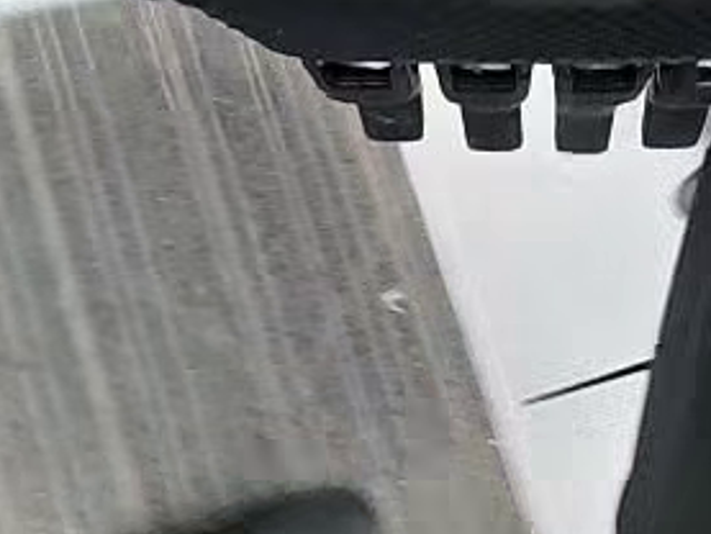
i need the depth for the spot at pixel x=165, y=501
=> Roughly 24.1 in
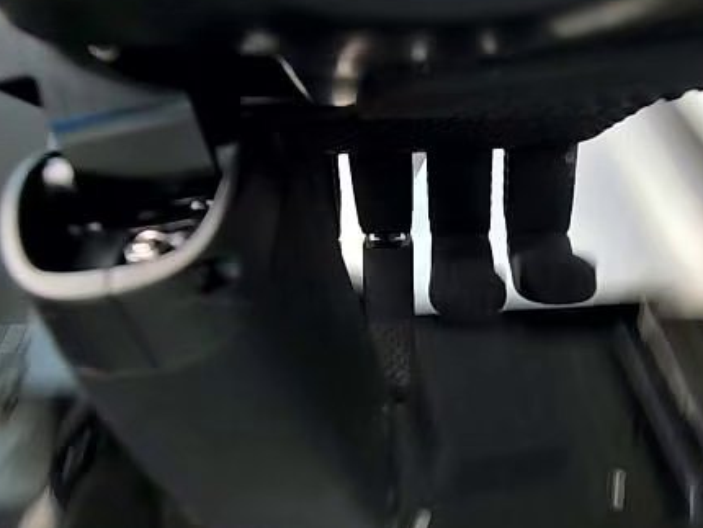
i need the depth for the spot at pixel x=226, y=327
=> Roughly 2.3 in
